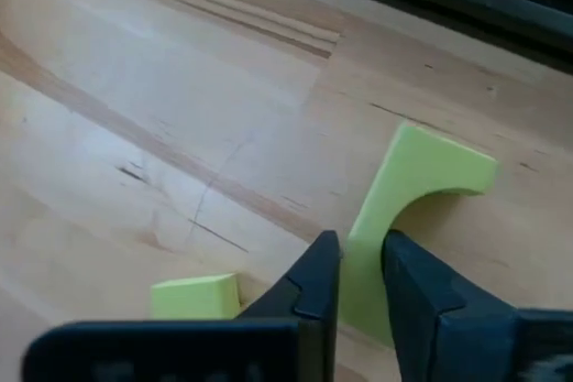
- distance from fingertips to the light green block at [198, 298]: 5.7 centimetres.
